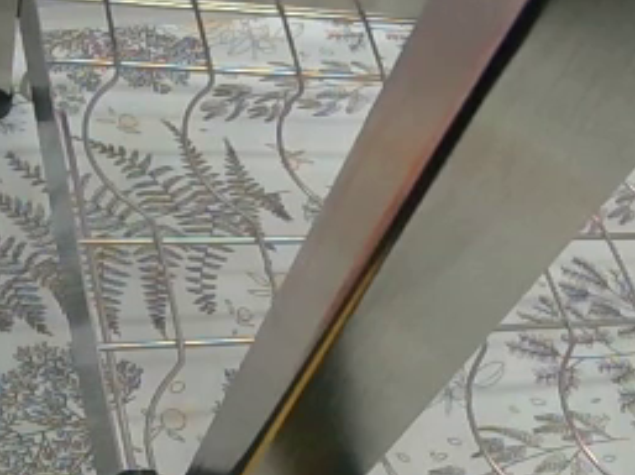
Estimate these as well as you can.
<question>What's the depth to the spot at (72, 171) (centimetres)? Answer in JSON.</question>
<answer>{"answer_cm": 38.8}</answer>
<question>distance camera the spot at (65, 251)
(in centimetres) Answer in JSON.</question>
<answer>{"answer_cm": 35.7}</answer>
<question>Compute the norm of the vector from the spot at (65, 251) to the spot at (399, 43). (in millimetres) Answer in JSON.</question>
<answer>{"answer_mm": 236}</answer>
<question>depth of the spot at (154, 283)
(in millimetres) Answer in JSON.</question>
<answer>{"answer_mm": 378}</answer>
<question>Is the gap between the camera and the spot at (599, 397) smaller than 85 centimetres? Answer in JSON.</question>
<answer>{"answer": true}</answer>
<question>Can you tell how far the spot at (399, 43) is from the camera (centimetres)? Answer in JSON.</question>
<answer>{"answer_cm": 52.1}</answer>
